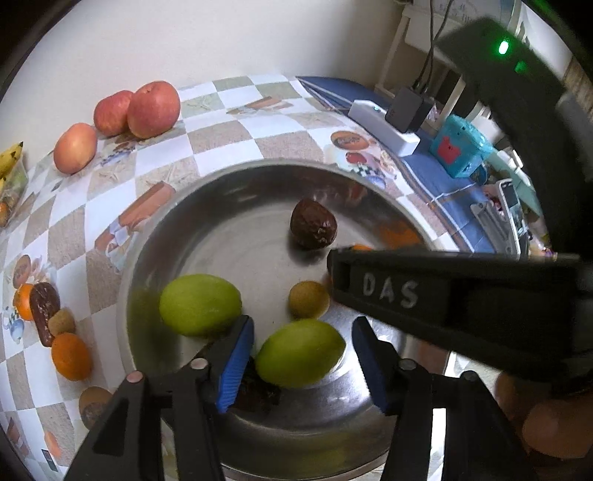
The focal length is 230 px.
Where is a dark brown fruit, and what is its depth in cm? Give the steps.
Position in the image: (314, 226)
Endpoints: (292, 212), (332, 240)
Span in pixels = √((332 − 292)² + (240 − 212)²) = 49 px
True span ≈ 3.7 cm
Depth = focal length × true span / span in pixels = 230 × 3.7 / 49 = 17.4 cm
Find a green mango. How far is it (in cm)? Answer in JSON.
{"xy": [196, 304], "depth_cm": 11.2}
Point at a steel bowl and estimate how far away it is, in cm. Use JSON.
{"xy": [225, 226], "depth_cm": 17.3}
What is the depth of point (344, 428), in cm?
11.9
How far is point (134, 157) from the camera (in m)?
0.191
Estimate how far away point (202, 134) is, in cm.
21.8
